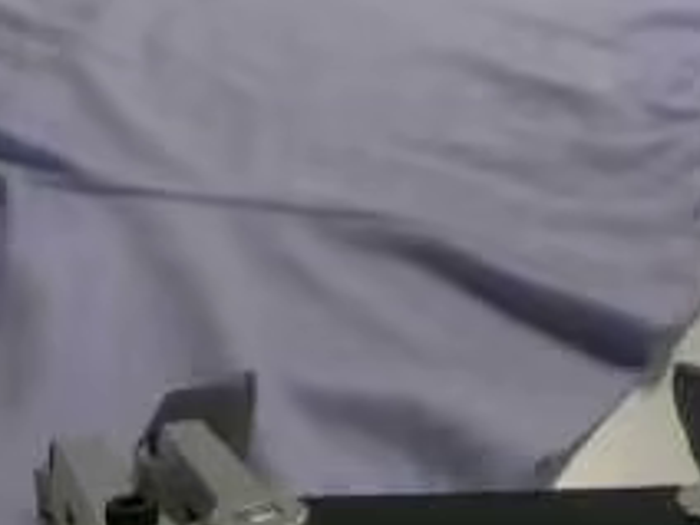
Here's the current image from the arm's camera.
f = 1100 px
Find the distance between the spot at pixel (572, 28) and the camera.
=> 18.1 inches
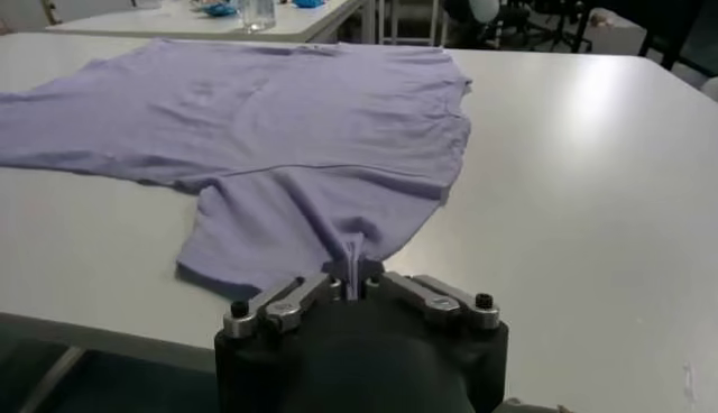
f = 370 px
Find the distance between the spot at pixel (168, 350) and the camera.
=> 7.9 inches
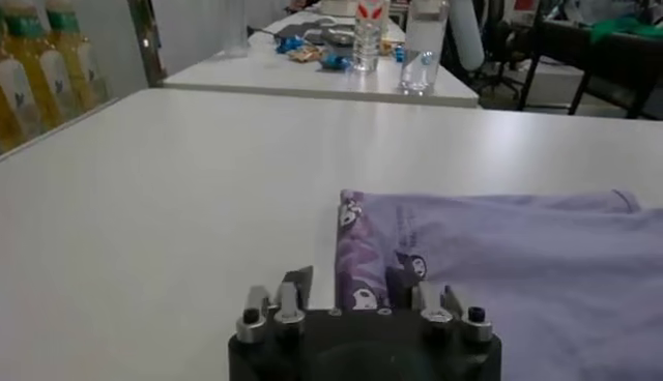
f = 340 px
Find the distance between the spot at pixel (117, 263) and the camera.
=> 9.5 inches
